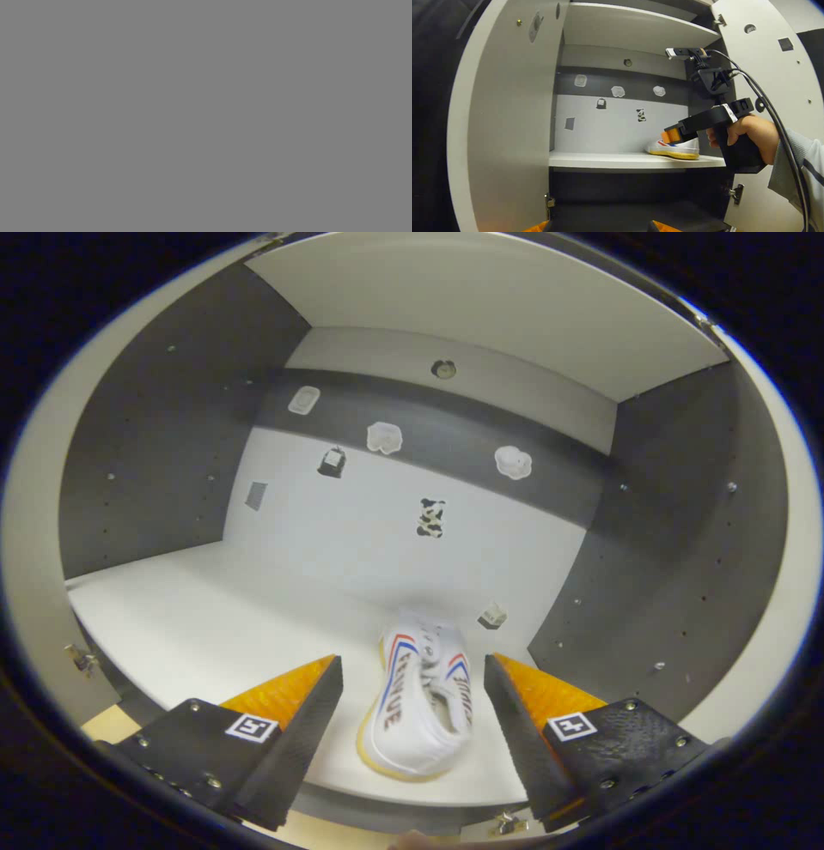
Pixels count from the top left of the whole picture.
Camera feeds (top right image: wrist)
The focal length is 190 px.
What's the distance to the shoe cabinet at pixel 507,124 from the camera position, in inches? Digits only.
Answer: 4.6
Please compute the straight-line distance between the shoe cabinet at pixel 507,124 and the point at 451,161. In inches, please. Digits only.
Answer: 2.4
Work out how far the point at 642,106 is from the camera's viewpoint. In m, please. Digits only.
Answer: 0.631
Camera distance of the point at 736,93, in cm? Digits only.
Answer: 41.6
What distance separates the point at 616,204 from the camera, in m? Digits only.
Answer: 0.496
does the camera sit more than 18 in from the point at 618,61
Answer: Yep.
